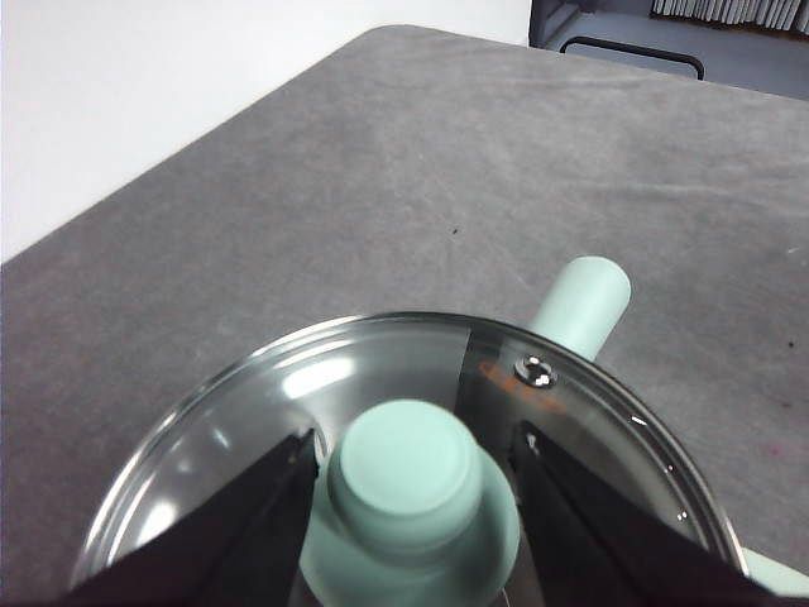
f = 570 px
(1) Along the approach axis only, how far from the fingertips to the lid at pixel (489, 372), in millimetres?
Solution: 62
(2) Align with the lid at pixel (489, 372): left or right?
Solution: right
